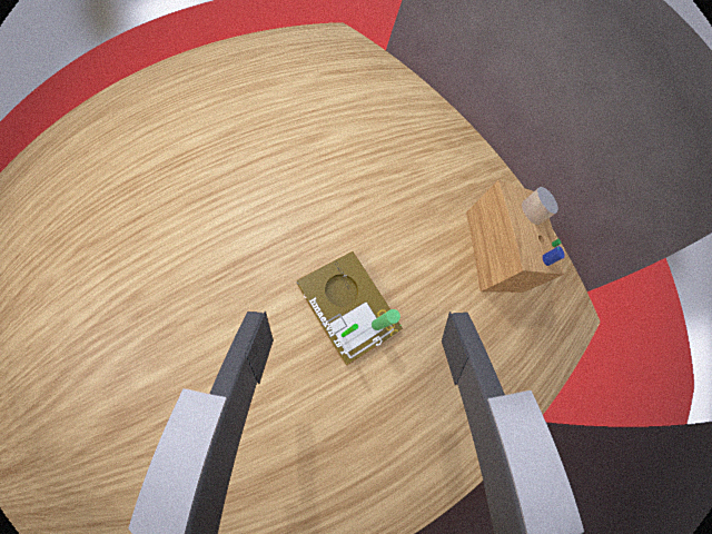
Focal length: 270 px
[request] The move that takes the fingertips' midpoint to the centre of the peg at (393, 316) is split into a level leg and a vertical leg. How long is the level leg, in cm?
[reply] 4
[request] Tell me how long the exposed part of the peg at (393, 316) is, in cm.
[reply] 4
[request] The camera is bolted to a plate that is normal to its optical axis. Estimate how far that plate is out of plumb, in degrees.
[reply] 67
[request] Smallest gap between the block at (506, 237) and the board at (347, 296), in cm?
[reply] 10
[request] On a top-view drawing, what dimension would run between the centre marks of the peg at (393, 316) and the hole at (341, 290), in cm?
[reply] 4
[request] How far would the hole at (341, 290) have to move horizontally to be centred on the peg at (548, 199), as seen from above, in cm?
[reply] 20
